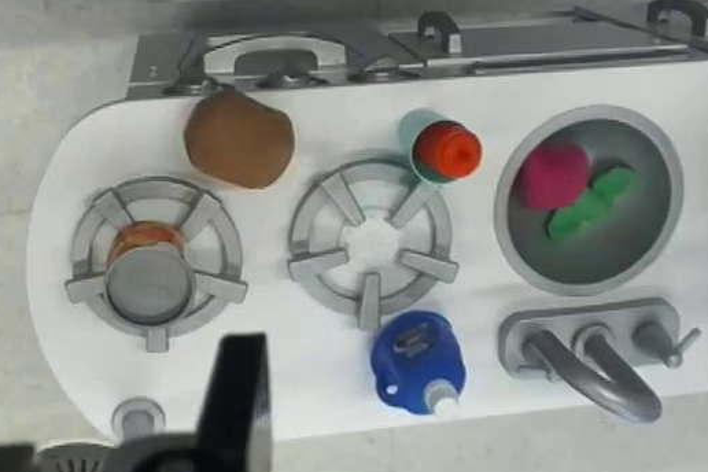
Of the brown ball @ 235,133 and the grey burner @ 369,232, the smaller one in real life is the brown ball.
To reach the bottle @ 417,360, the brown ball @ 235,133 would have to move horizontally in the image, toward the right.
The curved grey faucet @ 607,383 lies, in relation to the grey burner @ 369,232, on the right side of it in the image.
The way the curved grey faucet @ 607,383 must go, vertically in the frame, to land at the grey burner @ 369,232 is up.
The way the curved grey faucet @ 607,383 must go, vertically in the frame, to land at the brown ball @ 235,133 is up.
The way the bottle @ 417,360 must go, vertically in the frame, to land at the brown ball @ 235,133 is up.
